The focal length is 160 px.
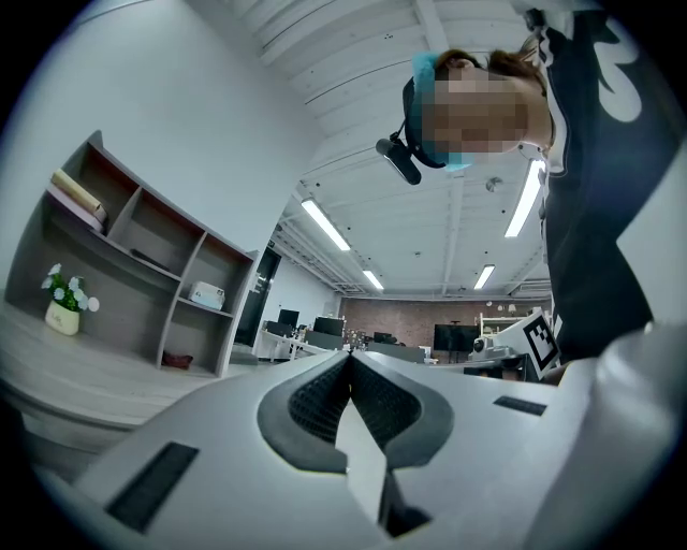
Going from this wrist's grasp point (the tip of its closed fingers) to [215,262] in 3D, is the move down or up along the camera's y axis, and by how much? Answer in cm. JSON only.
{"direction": "up", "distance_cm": 10.4}

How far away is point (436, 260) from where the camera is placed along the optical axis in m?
3.244

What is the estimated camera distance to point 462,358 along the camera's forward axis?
3.409 metres

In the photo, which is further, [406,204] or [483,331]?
[483,331]

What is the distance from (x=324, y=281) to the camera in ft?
16.141

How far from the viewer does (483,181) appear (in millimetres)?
1310

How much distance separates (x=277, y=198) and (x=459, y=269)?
395.4cm

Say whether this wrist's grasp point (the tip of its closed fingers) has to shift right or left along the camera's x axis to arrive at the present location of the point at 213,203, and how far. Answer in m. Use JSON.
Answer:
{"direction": "left", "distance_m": 0.649}

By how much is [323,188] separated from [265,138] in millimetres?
1386

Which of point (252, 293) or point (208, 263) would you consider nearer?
point (208, 263)

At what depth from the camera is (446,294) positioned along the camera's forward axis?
429.7 centimetres

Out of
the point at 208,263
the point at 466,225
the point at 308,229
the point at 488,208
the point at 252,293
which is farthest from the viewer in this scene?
the point at 252,293

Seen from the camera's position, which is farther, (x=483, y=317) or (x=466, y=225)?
(x=483, y=317)

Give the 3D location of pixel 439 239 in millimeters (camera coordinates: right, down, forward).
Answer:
(1671, -618, 2644)

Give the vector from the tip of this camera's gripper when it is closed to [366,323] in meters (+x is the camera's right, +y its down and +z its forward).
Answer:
(0.616, 1.512, 4.751)

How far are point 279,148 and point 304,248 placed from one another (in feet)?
9.650

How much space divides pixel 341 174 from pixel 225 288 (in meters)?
1.901

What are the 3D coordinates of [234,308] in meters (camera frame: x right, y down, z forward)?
(-0.501, 0.159, 0.633)

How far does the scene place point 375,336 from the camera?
4358mm

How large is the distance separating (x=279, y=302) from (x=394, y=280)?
317.0cm

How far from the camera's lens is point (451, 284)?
4.064 m

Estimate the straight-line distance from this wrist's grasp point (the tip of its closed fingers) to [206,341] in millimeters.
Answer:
834

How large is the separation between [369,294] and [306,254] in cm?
233.1

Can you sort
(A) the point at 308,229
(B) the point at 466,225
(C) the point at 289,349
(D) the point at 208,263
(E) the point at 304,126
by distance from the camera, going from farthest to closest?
(C) the point at 289,349
(A) the point at 308,229
(B) the point at 466,225
(E) the point at 304,126
(D) the point at 208,263

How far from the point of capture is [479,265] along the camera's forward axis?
10.037 ft

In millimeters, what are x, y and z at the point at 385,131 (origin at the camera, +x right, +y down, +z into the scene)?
(403, -1452, 1318)

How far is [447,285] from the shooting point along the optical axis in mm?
3949
